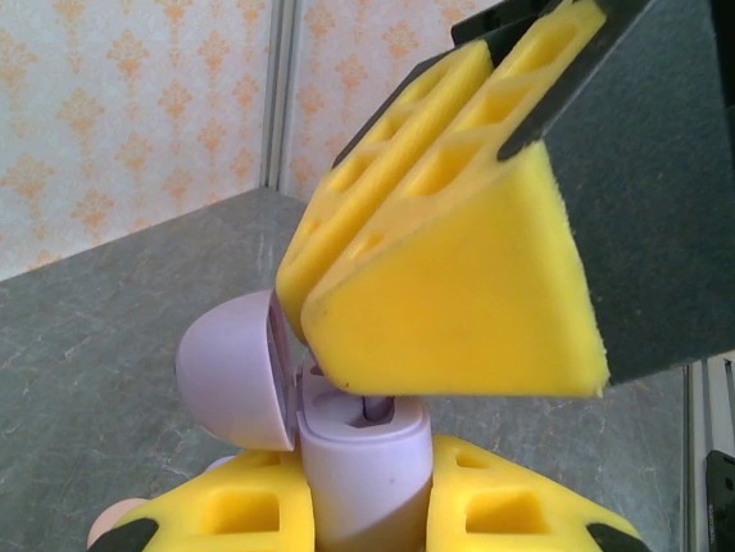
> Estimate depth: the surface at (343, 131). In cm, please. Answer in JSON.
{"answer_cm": 84.1}
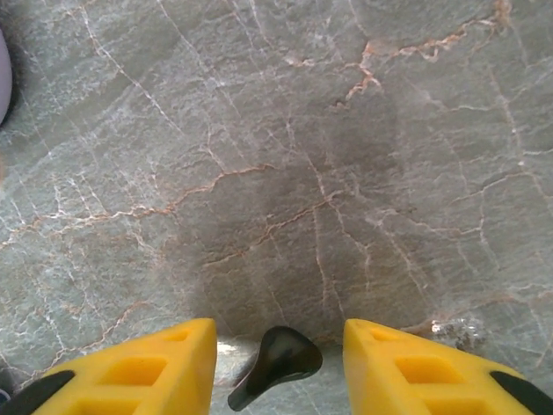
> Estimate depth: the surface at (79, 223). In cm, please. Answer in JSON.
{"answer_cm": 10.0}
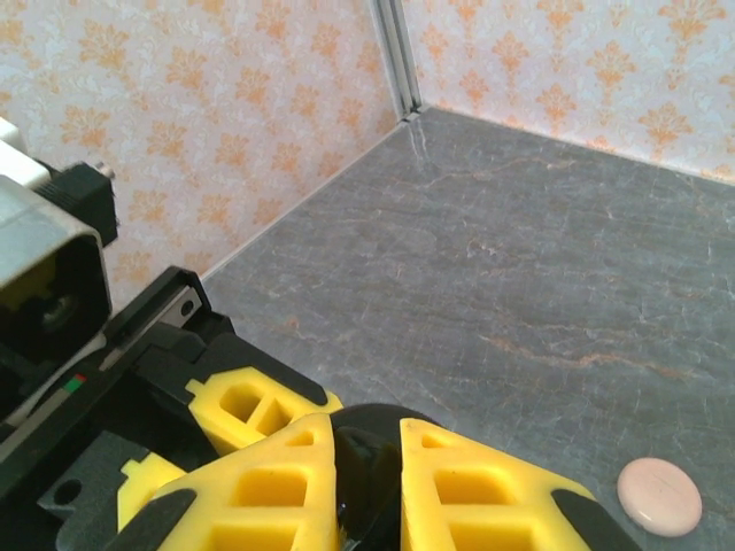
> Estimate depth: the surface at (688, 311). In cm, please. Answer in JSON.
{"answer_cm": 40.5}
